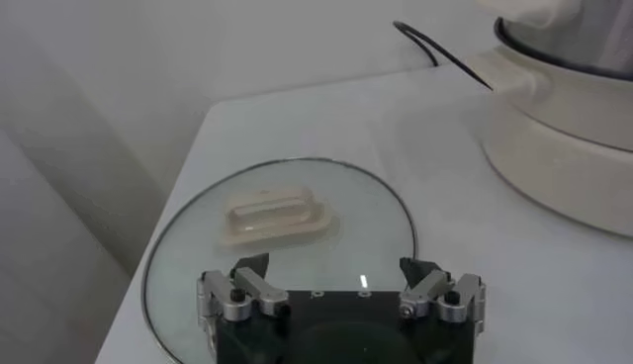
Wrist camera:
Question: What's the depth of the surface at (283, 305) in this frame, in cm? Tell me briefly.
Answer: 14.7 centimeters, roughly.

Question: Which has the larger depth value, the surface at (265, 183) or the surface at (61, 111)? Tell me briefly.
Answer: The farther one is the surface at (61, 111).

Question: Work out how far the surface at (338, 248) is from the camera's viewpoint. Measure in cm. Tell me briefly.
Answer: Approximately 31.0 centimeters.

